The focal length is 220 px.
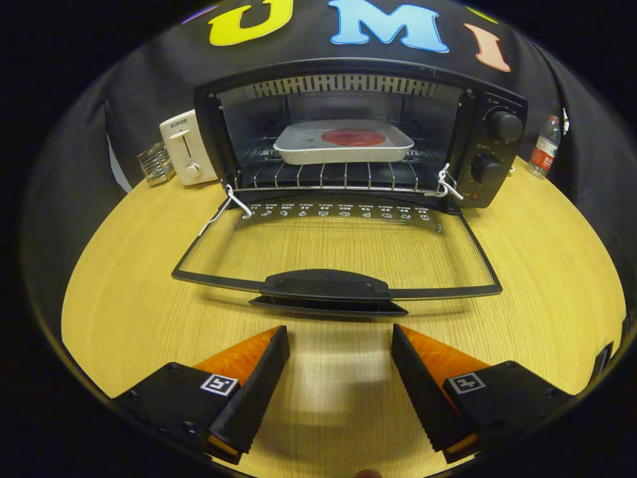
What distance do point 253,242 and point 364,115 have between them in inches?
12.76

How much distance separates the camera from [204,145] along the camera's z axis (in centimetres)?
19.0

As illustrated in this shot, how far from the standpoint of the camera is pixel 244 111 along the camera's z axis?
0.21 meters

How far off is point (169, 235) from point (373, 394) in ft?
1.08

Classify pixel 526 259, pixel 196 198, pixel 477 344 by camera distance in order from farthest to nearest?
pixel 196 198 > pixel 526 259 > pixel 477 344

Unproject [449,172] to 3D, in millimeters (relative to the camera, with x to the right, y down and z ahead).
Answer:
(136, -83, 191)

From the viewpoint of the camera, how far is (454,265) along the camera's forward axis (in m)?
0.18

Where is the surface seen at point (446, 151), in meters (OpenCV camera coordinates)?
(0.129, -0.108, 0.180)

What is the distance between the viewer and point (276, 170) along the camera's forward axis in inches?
10.19

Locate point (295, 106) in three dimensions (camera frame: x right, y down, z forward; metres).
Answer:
(-0.051, -0.281, 0.331)

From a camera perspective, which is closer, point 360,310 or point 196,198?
point 360,310

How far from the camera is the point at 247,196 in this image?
0.808ft

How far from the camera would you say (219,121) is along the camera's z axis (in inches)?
6.85

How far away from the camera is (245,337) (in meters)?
0.16

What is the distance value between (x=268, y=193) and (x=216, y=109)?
5.13 inches

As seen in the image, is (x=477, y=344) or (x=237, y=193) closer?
(x=477, y=344)

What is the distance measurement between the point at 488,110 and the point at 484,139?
3.8 centimetres

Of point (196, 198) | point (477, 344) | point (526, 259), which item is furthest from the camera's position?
point (196, 198)

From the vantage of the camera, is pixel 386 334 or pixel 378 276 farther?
pixel 378 276

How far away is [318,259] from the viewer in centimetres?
20.3

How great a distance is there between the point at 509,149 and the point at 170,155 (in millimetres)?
463

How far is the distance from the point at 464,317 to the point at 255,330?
7.12 inches

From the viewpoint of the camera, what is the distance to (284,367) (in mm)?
139
